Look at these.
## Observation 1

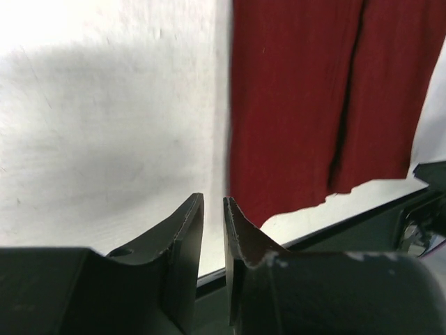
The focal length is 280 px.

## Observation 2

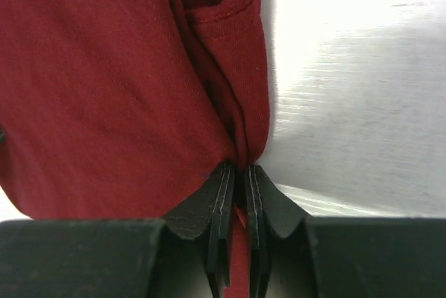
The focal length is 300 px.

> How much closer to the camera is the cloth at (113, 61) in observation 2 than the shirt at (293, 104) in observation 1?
2.5 in.
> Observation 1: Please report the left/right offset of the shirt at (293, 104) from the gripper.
2.3 in right.
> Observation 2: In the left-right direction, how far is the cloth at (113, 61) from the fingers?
2.3 in left.
